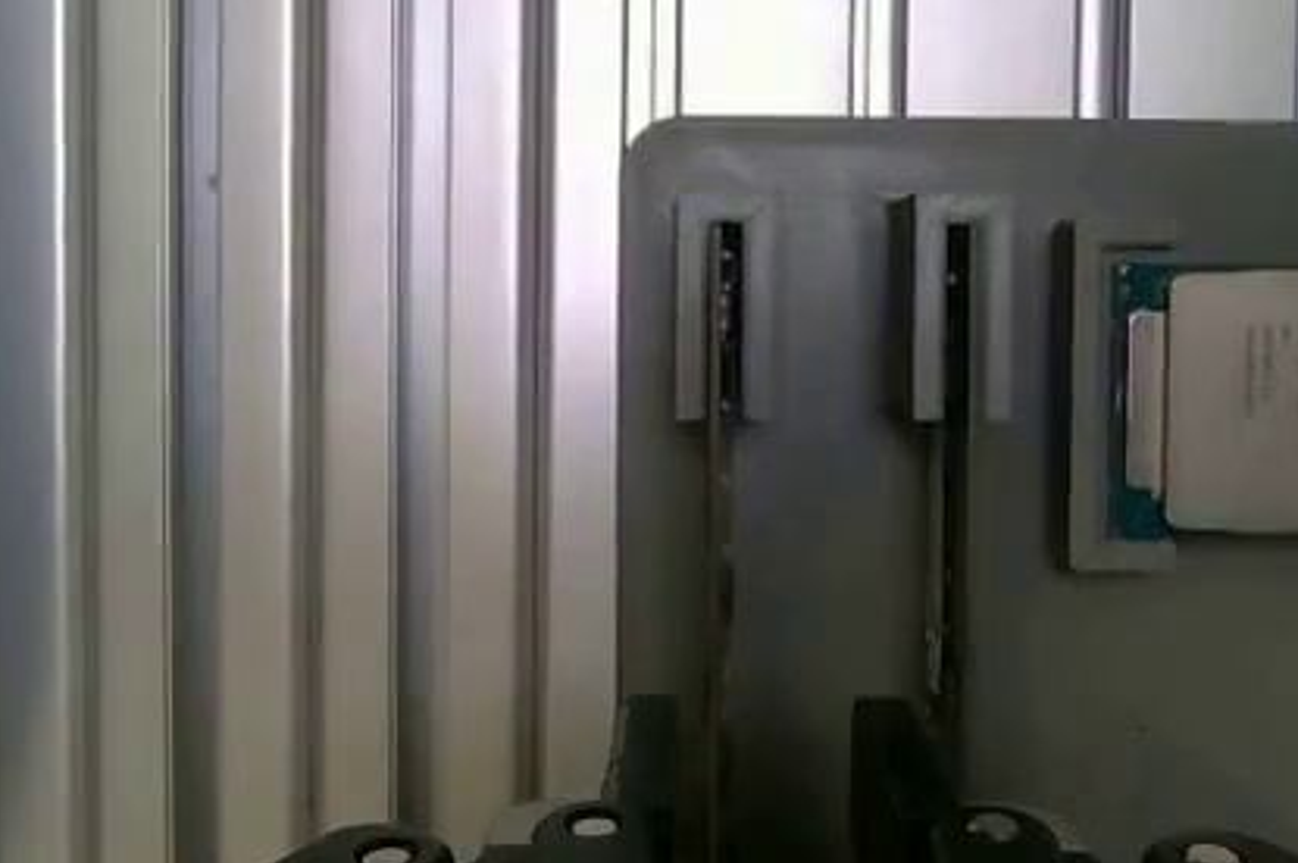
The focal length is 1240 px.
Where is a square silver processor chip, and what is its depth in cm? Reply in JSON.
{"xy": [1283, 358], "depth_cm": 19.7}
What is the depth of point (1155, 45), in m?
0.215
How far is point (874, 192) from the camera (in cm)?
21.0
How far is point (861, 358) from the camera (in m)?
0.210
